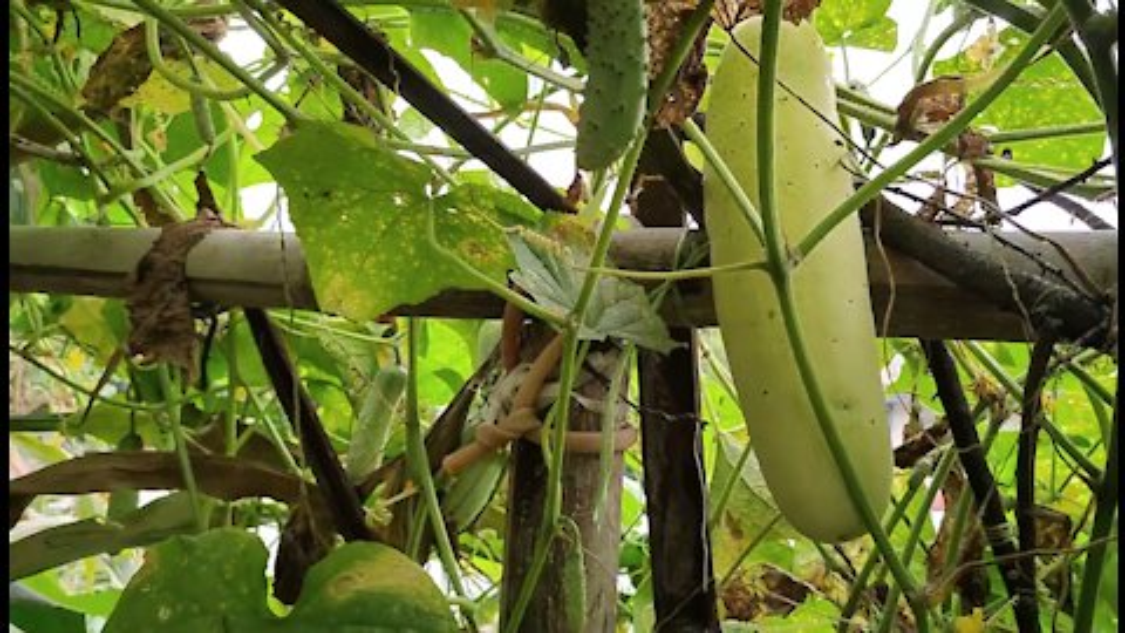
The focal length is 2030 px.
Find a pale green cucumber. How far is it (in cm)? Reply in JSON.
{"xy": [812, 289], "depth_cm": 88.3}
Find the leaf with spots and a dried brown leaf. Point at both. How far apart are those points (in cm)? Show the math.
Leaf with spots: pixel (383, 221), depth ~ 101.4 cm
Dried brown leaf: pixel (155, 479), depth ~ 128.5 cm
Difference across the image ~ 22.6 cm
Depth difference = 128.5 - 101.4 = 27.1 cm
Total distance = sqrt(difference across the image**2 + depth difference**2) = sqrt(22.6**2 + 27.1**2) = 35.3 cm
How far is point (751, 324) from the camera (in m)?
0.890
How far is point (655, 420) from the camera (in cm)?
112.8
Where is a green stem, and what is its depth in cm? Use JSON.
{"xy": [423, 470], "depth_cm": 111.9}
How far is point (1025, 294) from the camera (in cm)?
92.3
